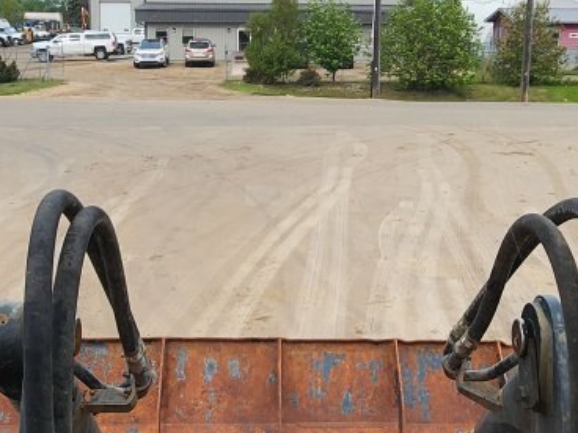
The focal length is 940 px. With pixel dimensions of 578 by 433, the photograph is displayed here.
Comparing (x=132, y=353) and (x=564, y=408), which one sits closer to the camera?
(x=564, y=408)

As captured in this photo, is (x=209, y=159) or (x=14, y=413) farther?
(x=209, y=159)

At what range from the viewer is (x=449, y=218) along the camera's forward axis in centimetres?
1024

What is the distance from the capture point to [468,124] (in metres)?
18.2

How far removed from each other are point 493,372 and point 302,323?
4.86 m

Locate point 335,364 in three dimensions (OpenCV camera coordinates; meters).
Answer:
(0.19, 0.61, 3.90)

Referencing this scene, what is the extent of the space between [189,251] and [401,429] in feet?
17.8

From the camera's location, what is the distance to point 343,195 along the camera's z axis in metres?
11.5

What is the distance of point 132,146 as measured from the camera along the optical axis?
14.3m

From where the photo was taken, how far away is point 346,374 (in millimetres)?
3886

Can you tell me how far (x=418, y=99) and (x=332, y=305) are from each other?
18.6 m

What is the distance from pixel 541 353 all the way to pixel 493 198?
30.3 feet

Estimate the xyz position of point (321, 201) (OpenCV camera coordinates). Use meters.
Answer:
(0.39, -0.19, 11.14)

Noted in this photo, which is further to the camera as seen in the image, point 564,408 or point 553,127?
point 553,127

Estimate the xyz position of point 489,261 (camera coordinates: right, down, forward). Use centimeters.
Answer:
(186, 41, 866)

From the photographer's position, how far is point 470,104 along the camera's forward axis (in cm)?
2453

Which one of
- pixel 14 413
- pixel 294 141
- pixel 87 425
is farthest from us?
pixel 294 141

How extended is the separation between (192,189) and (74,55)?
28.1m

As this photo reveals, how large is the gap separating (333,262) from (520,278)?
1.75m

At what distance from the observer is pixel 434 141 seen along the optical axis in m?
15.5

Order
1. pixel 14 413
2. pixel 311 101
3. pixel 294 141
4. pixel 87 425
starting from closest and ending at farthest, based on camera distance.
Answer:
pixel 87 425, pixel 14 413, pixel 294 141, pixel 311 101

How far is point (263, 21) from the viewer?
27246 millimetres

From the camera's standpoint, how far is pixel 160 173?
1234 cm
